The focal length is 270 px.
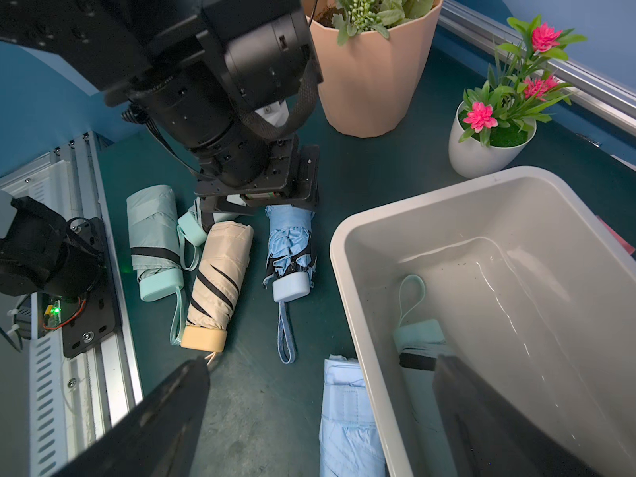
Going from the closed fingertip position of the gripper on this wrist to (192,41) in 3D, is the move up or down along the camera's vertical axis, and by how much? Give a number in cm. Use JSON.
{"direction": "up", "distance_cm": 15.1}

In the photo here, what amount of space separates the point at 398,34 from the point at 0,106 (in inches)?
26.20

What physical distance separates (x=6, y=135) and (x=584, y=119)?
3.315 feet

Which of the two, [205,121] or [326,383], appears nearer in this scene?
[205,121]

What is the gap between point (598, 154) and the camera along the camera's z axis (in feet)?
1.359

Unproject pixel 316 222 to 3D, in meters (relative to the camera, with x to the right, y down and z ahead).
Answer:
(-0.003, -0.025, 0.417)

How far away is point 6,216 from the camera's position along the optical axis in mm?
272

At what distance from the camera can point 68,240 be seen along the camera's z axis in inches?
14.27

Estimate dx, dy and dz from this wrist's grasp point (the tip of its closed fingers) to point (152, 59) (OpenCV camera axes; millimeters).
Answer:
(-93, -137, 43)

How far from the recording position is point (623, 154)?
1.326 feet

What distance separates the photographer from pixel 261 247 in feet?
1.342

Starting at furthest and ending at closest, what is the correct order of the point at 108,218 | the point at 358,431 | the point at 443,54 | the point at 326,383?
1. the point at 443,54
2. the point at 108,218
3. the point at 326,383
4. the point at 358,431

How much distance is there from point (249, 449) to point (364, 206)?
1.061 feet

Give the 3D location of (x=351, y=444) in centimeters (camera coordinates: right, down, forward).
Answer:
(3.3, 18.4, 26.4)

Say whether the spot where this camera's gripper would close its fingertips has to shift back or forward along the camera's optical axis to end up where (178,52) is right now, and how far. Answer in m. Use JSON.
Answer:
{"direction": "forward", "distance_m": 0.051}

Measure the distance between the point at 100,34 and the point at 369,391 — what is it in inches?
9.48

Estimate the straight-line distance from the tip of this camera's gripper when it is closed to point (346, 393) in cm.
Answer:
21.1

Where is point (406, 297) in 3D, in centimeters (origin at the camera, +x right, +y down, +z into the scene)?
(11.6, 7.0, 35.1)

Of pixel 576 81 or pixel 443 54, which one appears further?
pixel 443 54

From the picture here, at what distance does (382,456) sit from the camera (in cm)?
26.2

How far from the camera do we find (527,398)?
0.292 meters

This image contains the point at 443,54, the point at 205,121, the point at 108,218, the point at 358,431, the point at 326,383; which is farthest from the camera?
the point at 443,54

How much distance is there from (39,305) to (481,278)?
62.7 centimetres

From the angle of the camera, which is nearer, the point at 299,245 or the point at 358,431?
the point at 358,431

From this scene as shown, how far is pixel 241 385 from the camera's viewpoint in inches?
12.88

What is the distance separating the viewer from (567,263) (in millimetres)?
243

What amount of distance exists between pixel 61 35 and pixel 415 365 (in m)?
0.358
